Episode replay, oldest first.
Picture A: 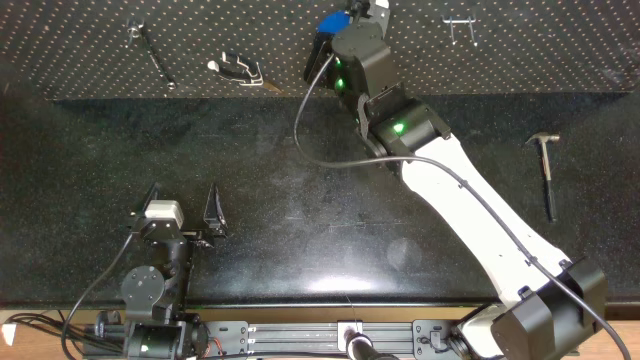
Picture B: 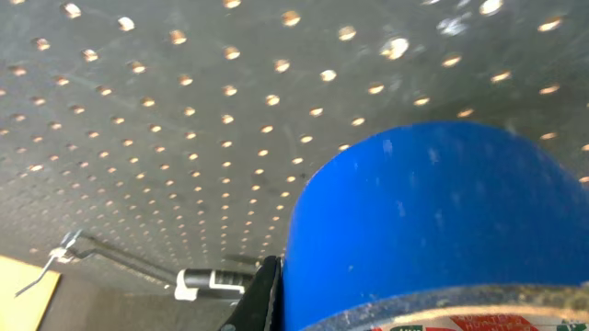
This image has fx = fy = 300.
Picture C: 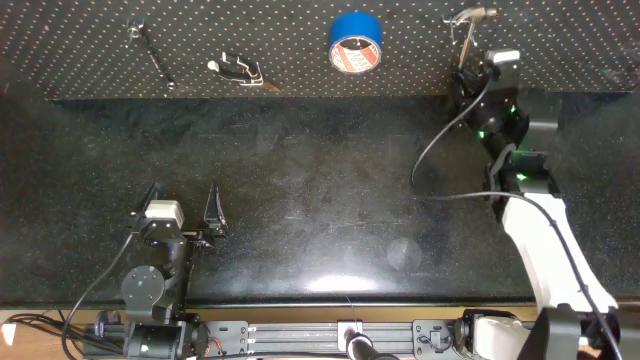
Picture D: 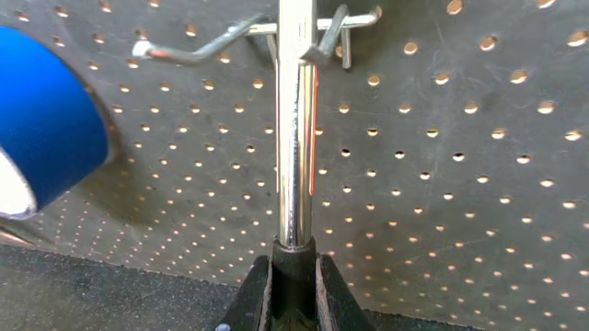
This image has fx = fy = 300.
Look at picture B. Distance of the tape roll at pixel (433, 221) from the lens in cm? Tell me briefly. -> I'd estimate 5.9 cm.
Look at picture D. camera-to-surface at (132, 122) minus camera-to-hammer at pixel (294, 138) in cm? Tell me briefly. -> It's 10.9 cm farther away.
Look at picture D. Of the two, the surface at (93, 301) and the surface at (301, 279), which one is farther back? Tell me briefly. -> My answer is the surface at (93, 301).
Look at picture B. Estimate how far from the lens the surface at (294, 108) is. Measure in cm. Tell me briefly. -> Approximately 13.3 cm.
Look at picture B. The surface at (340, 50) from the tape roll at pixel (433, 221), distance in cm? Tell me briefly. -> They're about 7.2 cm apart.
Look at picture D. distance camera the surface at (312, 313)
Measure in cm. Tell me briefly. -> Somewhere near 9.2 cm.
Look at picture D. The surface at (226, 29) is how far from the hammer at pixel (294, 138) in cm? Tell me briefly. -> About 8.5 cm, straight-line.
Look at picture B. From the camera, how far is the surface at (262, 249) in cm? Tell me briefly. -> About 28.5 cm.
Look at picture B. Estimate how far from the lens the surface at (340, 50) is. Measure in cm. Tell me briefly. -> The depth is 10.7 cm.
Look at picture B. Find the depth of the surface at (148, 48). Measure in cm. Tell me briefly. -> About 11.8 cm from the camera.
